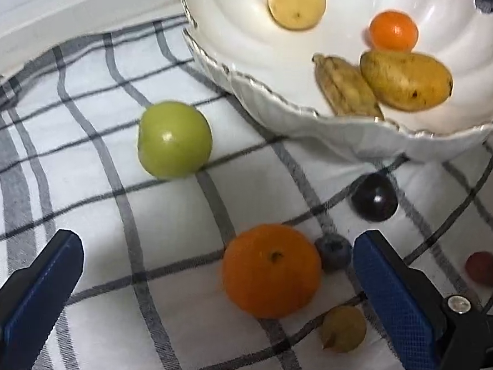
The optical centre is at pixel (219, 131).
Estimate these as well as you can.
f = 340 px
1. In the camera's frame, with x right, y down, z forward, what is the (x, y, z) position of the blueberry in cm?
6.0, 6.1, 16.4
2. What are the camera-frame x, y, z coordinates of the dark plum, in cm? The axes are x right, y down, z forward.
8.9, 3.3, 17.7
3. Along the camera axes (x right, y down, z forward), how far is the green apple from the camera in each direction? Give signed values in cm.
-2.5, 0.1, 19.5
